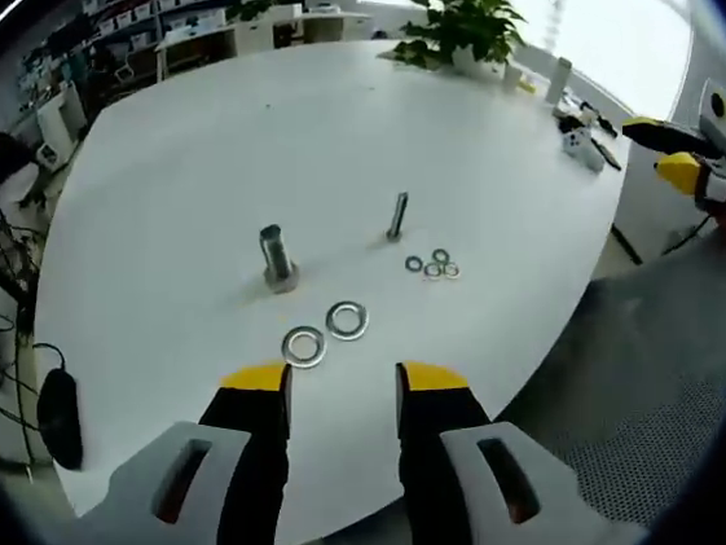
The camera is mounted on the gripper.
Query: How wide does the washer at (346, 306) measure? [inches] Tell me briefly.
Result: Maybe 1.4 inches.
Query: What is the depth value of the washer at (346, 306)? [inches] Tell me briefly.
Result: Approximately 9.1 inches.
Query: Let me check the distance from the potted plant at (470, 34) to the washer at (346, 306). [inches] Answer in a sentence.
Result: It comes to 32.1 inches.
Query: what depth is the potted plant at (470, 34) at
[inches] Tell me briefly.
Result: Roughly 21.7 inches.
